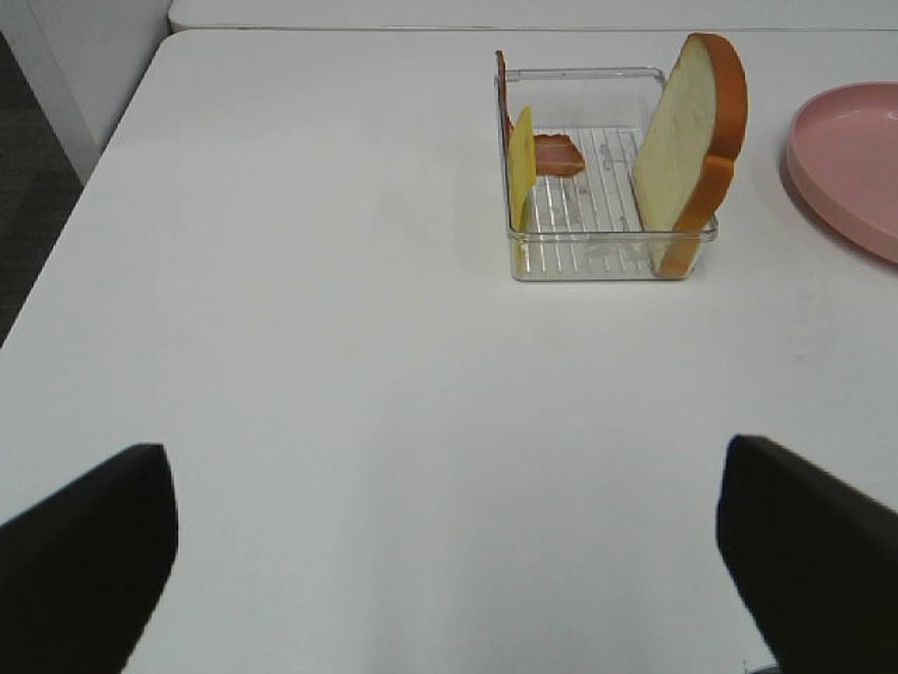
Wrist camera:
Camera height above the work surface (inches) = 13.9
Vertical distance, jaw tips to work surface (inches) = 9.4
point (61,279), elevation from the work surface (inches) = 0.0
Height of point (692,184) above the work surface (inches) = 3.0
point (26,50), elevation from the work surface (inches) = 3.1
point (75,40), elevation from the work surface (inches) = 2.7
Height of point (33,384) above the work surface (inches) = 0.0
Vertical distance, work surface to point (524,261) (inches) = 0.6
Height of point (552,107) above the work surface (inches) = 0.7
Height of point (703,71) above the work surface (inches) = 4.8
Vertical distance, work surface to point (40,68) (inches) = 2.6
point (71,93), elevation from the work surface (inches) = 1.7
